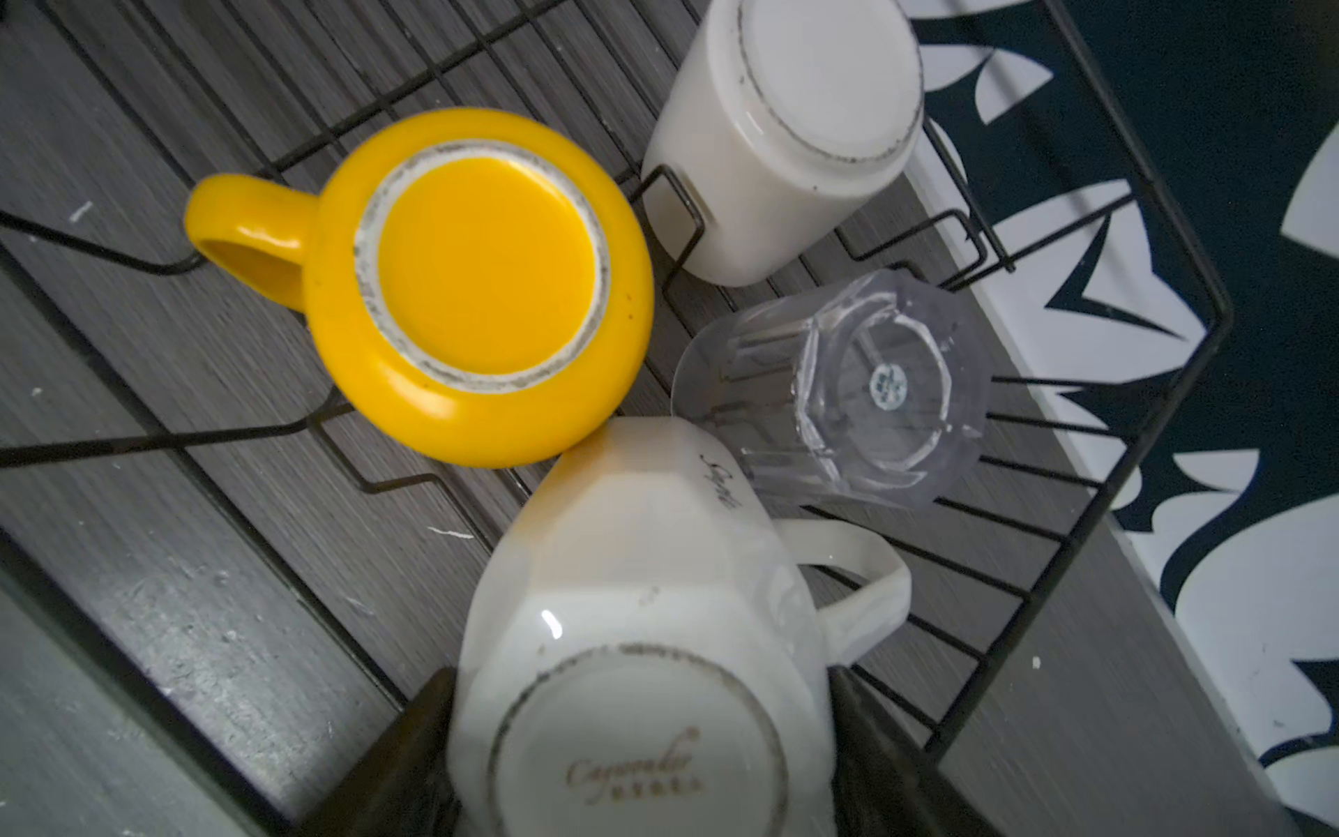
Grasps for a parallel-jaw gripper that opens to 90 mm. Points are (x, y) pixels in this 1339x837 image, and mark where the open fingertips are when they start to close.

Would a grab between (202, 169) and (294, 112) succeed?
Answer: Yes

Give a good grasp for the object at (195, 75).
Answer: [[188, 131], [261, 98]]

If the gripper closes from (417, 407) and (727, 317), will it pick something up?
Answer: No

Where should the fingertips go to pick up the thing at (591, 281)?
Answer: [[315, 391], [658, 301]]

